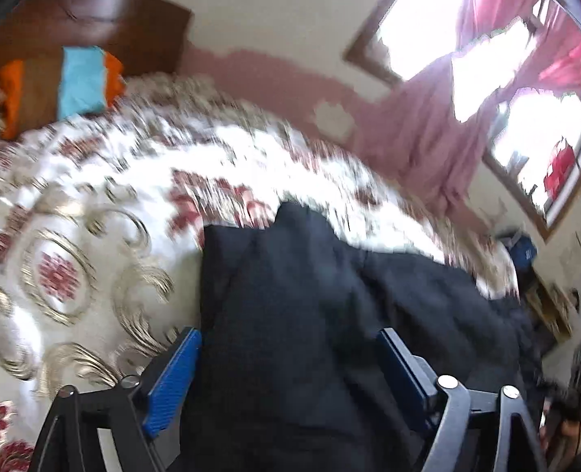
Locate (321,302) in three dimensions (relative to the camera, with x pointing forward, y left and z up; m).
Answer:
(0.159, -0.020, -0.043)

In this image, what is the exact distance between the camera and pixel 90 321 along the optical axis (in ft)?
0.465

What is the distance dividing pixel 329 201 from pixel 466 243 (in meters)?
0.987

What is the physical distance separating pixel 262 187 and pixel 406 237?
14.30 inches

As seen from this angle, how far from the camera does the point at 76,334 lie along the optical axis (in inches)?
5.09

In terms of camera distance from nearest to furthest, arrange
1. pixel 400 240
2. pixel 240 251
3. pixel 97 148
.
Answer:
pixel 240 251 < pixel 97 148 < pixel 400 240

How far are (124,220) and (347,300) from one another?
0.703 feet

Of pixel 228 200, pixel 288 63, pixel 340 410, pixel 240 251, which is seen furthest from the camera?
pixel 288 63

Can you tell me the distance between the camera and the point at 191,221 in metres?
0.237

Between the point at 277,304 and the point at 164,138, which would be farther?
the point at 164,138

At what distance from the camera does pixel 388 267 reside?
231 millimetres

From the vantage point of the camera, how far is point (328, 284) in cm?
17.2

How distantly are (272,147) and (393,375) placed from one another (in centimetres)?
55.6

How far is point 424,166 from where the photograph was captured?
42.98 inches

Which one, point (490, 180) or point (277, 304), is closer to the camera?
point (277, 304)

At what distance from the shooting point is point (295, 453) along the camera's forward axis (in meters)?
0.093

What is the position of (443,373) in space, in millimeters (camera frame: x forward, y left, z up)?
(144, -118, -101)

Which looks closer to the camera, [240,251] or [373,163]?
[240,251]

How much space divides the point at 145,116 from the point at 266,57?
2.448 ft

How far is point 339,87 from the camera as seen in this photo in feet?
3.540

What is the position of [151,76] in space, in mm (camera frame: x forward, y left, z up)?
(868, 635, 770)

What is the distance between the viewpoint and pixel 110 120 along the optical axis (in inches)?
21.13

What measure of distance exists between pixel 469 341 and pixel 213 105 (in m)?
1.079
